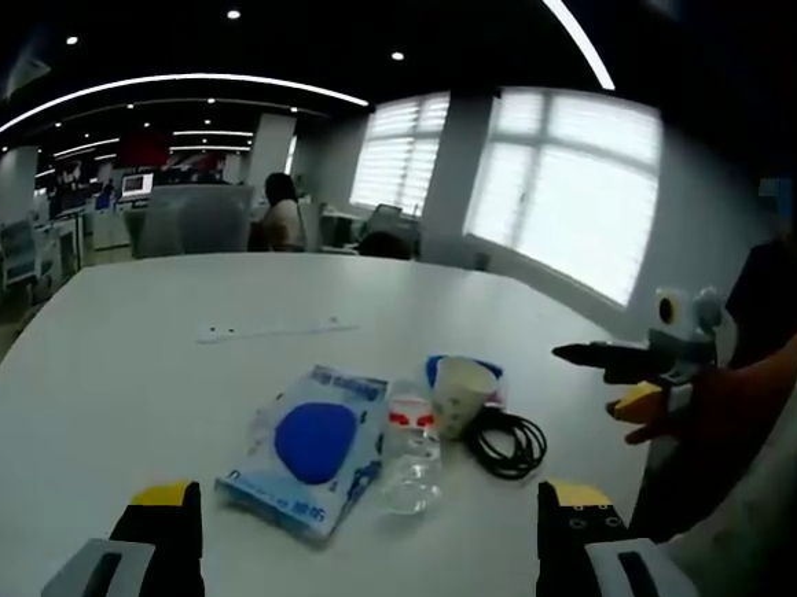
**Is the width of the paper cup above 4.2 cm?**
yes

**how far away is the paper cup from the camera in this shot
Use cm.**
~31.0 cm

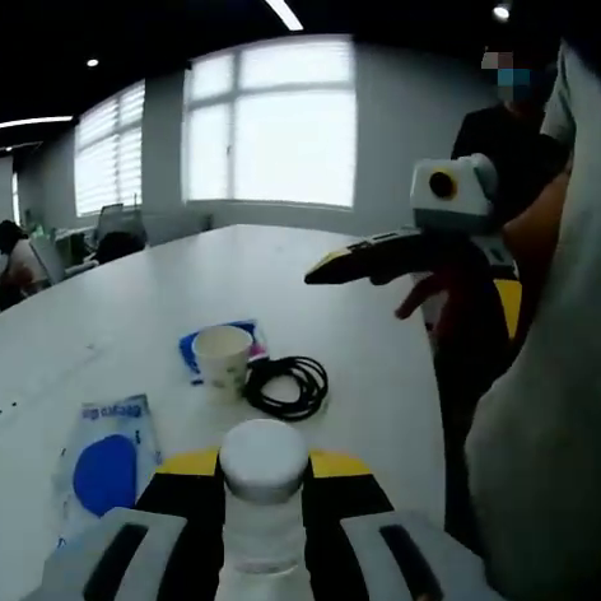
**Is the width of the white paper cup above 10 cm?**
no

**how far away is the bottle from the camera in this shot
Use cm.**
~8.5 cm

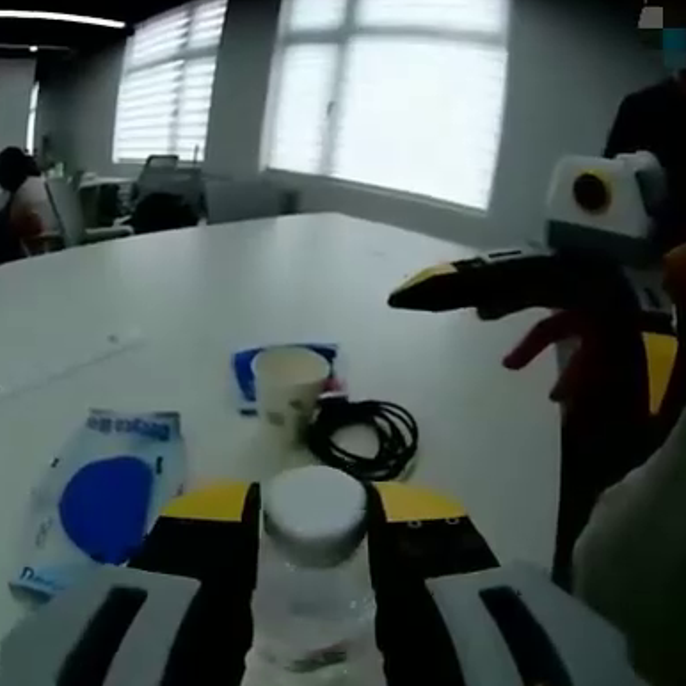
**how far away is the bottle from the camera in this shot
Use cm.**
~21.3 cm

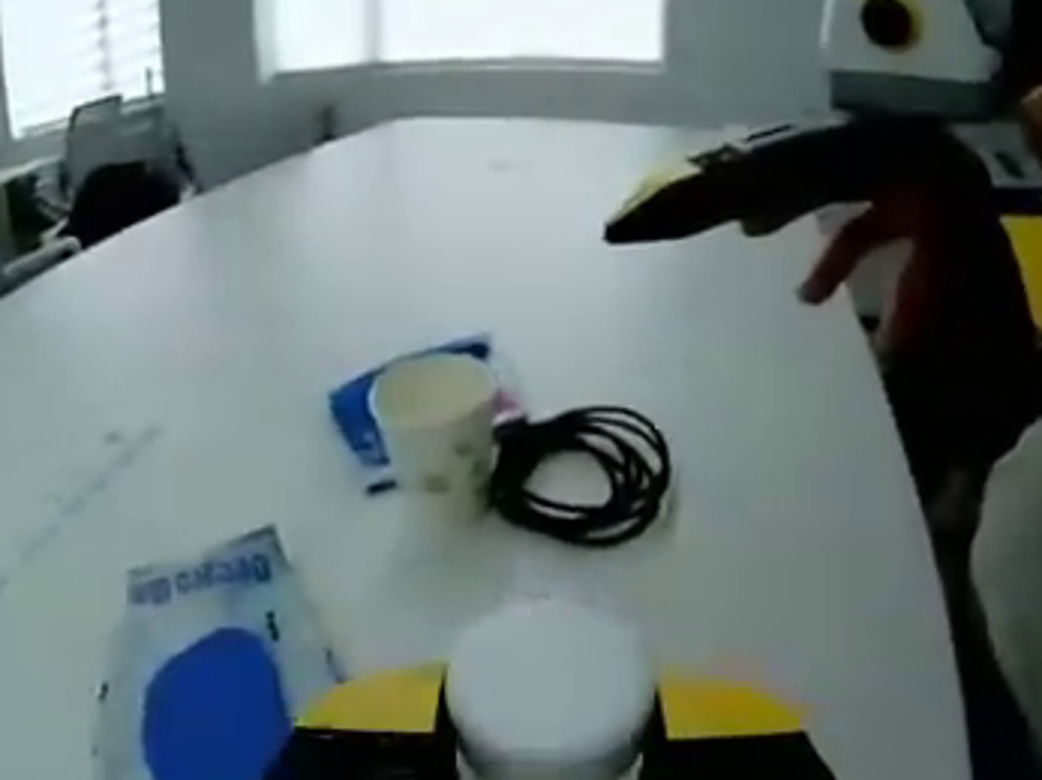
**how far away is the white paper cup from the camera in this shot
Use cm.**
~35.8 cm

